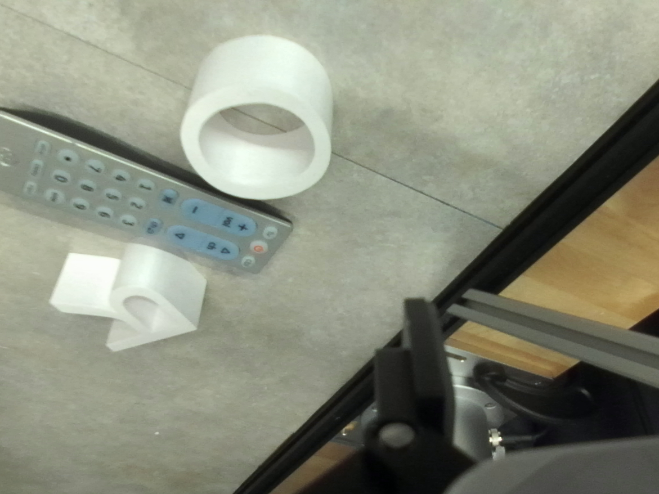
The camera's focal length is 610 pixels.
**A hand reaching in from which edge of the photo is less likely to knock the grey remote, left or right?
A: left
B: right**
B

**If the grey remote were pushed directly away from the centre of the photo, which way would it move in the image, right or left?
A: left
B: right**
A

**Rotate this image 180 degrees: would the white tape roll then appear lower than the grey remote?
A: yes
B: no**
A

